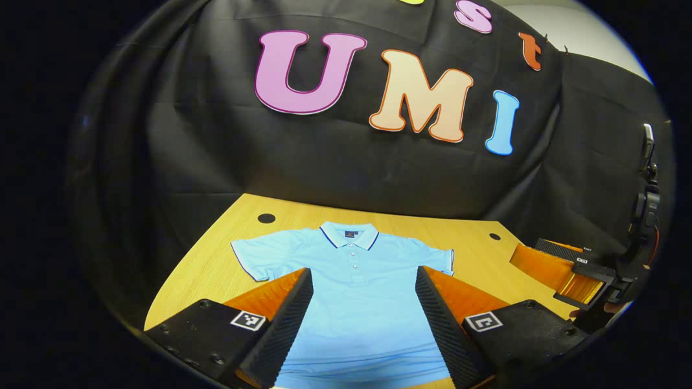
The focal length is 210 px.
Estimate depth: the spot at pixel <354, 211>. 69 cm
Need depth of the spot at pixel <388, 301> from the camera. 35 cm
the camera and the spot at pixel <429, 142> less than 100 cm apart? yes
What's the distance to the spot at pixel <230, 156> from the camera position? 61 cm
What's farther from the viewpoint: the spot at pixel <294, 232> or the spot at pixel <230, 293>? the spot at pixel <294, 232>
Tell me the distance from the viewpoint to the spot at pixel <403, 235>. 58 cm
Please estimate how far the spot at pixel <429, 142> lies from the spot at pixel <230, 156>. 66 cm
